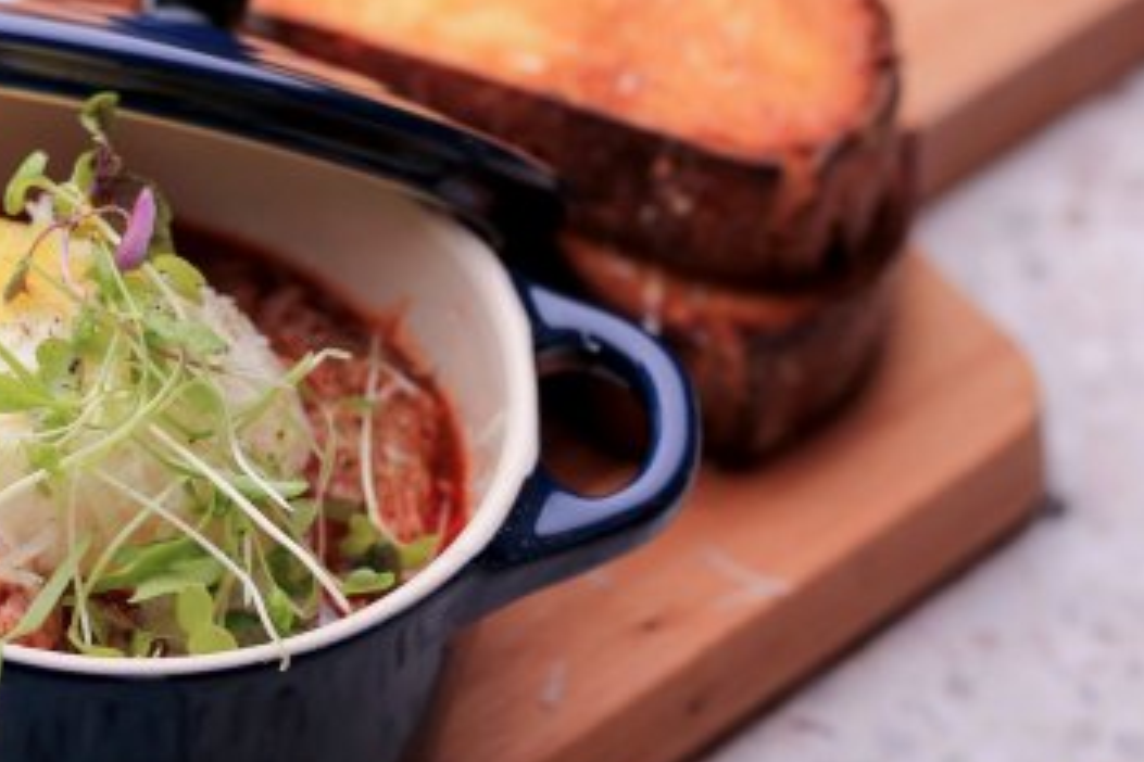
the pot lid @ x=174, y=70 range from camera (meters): 0.503
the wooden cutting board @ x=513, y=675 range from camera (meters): 0.556
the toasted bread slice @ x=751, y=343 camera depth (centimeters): 57.2
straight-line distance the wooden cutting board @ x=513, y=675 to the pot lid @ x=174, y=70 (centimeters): 9.9
